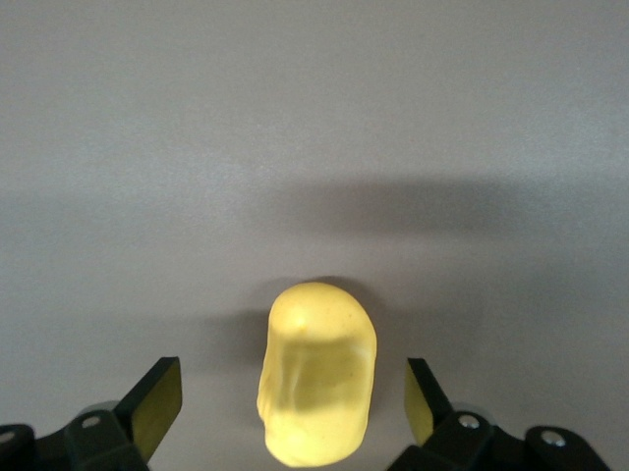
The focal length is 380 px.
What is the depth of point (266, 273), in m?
0.206
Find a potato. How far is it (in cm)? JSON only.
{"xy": [316, 373], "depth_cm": 16.6}
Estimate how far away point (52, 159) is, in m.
0.204
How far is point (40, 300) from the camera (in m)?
0.215
